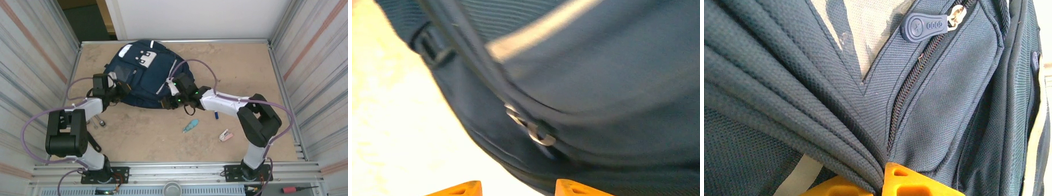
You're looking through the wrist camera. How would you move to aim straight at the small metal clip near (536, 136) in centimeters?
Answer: Right 1 cm, up 0 cm.
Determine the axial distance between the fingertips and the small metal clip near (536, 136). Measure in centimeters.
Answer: 3 cm.
